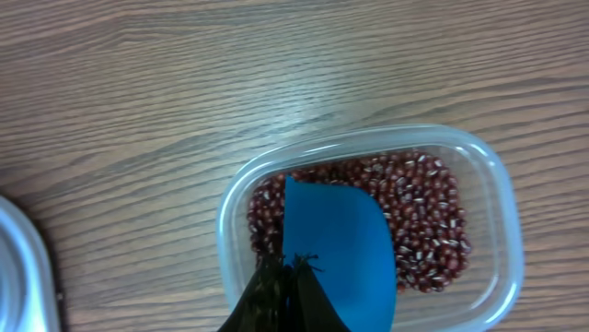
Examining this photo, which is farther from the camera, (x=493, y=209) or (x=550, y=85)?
(x=550, y=85)

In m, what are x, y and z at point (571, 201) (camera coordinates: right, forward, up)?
(0.213, 0.225, -0.028)

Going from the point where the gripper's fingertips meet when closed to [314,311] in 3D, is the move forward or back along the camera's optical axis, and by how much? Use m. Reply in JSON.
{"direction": "back", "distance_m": 0.034}

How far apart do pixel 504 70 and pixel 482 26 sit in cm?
3.8

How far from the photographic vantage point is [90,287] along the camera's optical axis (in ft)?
0.767

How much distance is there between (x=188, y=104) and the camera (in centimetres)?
23.0

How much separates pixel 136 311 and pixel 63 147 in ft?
0.462

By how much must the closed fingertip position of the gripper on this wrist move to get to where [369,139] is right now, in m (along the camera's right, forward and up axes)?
(0.042, 0.066, 0.048)

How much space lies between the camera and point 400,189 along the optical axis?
19.2 centimetres

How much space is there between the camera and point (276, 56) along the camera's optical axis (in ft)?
0.748

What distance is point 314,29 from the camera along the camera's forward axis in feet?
0.745

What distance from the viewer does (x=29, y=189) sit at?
0.233 m

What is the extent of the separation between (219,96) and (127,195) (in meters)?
0.105

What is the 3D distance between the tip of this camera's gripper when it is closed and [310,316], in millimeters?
36

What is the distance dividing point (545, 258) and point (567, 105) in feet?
0.385

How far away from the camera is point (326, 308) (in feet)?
0.204

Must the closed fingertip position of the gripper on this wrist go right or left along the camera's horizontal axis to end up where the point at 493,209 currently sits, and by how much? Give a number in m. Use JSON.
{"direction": "right", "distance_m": 0.109}

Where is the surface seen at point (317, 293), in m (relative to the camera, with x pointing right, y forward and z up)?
(0.006, 0.068, -0.030)

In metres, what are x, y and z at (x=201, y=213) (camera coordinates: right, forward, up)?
(-0.070, 0.231, -0.038)

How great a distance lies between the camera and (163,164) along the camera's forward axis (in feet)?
0.757

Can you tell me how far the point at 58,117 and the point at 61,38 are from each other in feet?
0.202

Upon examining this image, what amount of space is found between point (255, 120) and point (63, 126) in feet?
0.497

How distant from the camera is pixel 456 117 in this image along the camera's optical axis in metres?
0.225

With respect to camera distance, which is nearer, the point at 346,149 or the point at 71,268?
the point at 346,149

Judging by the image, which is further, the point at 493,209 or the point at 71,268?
the point at 71,268
